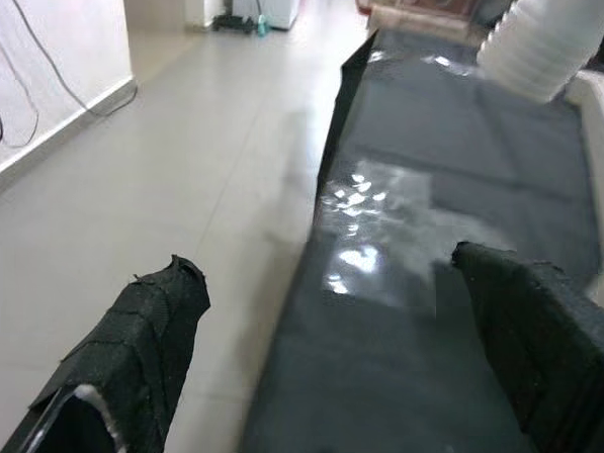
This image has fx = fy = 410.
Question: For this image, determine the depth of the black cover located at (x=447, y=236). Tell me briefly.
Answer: Measured from the camera, the black cover located at (x=447, y=236) is 30.1 cm away.

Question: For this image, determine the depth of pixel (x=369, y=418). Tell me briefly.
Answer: Measured from the camera, pixel (x=369, y=418) is 18.2 cm away.

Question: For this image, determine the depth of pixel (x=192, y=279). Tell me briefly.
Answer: Measured from the camera, pixel (x=192, y=279) is 9.4 cm away.

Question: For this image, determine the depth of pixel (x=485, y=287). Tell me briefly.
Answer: Measured from the camera, pixel (x=485, y=287) is 9.0 cm away.

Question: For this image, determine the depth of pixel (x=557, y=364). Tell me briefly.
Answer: Measured from the camera, pixel (x=557, y=364) is 6.7 cm away.

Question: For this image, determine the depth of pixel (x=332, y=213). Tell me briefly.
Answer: Measured from the camera, pixel (x=332, y=213) is 30.2 cm away.

